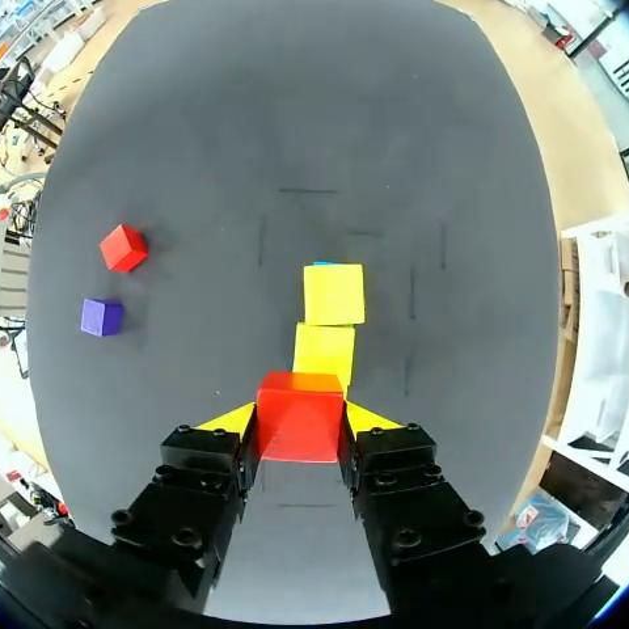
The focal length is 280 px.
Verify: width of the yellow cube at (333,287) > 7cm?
No.
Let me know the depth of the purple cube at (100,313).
Estimated at 19.4cm.
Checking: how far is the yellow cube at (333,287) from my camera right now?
Estimated at 13.9cm.
